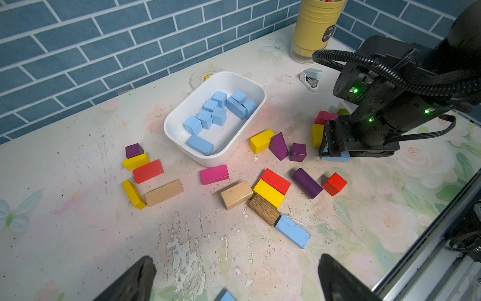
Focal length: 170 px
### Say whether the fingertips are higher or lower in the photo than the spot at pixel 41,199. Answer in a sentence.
In the photo, the fingertips appear lower than the spot at pixel 41,199.

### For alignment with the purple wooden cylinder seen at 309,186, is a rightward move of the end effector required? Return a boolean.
True

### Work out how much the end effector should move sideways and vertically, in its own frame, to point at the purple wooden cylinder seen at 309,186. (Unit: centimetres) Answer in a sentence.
The sideways and vertical offset from the gripper's axis to the purple wooden cylinder seen at 309,186 is 15.0 cm right and 10.7 cm down.

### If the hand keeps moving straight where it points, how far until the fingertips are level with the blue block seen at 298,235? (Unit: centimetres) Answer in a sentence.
Counting only the direction the gripper points, the blue block seen at 298,235 is ahead of the jaw tips by 15.5 cm.

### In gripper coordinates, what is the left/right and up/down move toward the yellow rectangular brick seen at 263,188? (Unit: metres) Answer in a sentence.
The in-plane displacement from the gripper axis to the yellow rectangular brick seen at 263,188 amounts to 0.058 m right and 0.117 m down.

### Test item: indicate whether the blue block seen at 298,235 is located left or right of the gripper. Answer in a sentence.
From the hand's current position, the blue block seen at 298,235 is to the right.

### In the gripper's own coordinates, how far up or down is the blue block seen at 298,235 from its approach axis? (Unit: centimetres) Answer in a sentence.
The gripper's vertical error to the blue block seen at 298,235, expressed in its own frame, is 16.5 cm down.

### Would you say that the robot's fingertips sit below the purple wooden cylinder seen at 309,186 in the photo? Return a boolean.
True.

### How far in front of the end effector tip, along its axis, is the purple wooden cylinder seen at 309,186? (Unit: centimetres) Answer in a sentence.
The approach depth from the fingertips to the purple wooden cylinder seen at 309,186 is about 21.8 cm.

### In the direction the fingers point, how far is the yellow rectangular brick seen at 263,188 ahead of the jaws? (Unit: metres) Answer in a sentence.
For the fingertips to be even with the yellow rectangular brick seen at 263,188, the arm must advance 0.224 m.

